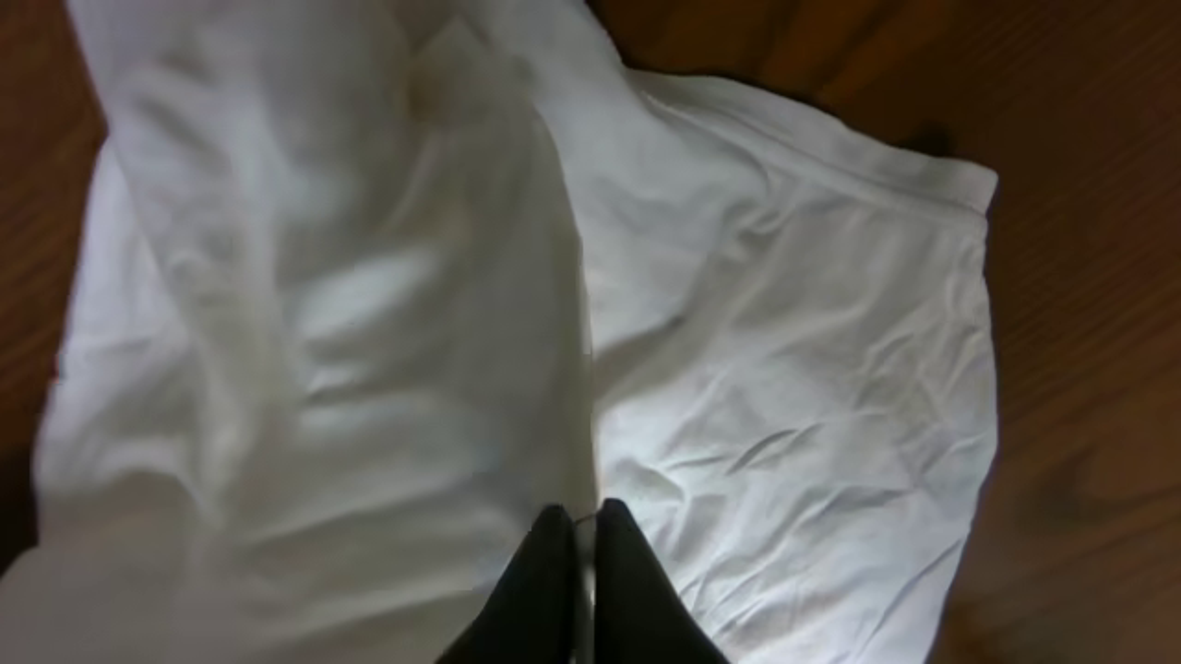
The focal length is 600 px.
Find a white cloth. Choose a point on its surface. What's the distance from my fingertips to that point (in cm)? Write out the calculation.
Where the fingertips would meet: pixel (584, 549), depth ≈ 9.5 cm
White cloth: pixel (318, 432), depth ≈ 21.5 cm
Ahead = object depth - fingertip depth = 21.5 - 9.5 = 12.0 cm
Right of the fingertips ≈ -9.6 cm
Down from the fingertips ≈ 0.2 cm
Total distance = √(ahead² + right² + down²) = √(12.0² + (-9.6)² + 0.2²) = 15.4 cm
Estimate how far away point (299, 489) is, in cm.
22.2
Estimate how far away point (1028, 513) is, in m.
0.25
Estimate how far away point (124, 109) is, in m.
0.18
